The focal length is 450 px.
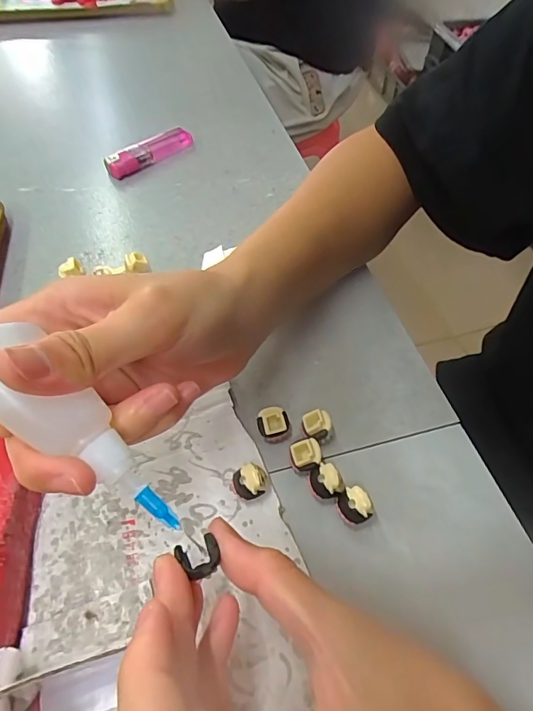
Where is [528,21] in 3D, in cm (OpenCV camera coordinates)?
(13.4, -17.1, 23.3)

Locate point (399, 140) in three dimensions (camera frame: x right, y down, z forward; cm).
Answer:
(8.8, -14.3, 30.1)

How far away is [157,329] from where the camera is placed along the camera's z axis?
0.16m

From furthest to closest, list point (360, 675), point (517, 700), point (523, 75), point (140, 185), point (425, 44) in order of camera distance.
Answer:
point (425, 44) > point (140, 185) > point (523, 75) > point (517, 700) > point (360, 675)

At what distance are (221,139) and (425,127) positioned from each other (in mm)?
199

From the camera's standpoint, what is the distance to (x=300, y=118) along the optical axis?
35.46 inches

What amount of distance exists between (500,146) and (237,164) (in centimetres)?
21.5

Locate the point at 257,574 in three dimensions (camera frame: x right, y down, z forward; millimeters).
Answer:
(-3, 72, 149)

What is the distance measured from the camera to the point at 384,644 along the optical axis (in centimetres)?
14.1

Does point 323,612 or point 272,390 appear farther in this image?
point 272,390

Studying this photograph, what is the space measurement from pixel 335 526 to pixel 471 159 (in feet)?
0.71

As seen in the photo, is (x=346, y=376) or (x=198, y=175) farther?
(x=198, y=175)

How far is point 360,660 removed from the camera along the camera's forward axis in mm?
131

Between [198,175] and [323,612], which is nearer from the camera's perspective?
[323,612]

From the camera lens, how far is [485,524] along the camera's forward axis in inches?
8.48

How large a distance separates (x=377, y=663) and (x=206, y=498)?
0.11 m

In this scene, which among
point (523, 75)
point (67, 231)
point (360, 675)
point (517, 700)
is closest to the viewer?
point (360, 675)

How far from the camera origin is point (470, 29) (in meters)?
1.70

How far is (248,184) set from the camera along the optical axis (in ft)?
1.24

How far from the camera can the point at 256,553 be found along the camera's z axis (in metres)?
0.15

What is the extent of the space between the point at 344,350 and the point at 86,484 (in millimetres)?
176

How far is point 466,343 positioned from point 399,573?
1.18 meters

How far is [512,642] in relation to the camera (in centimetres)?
18.9
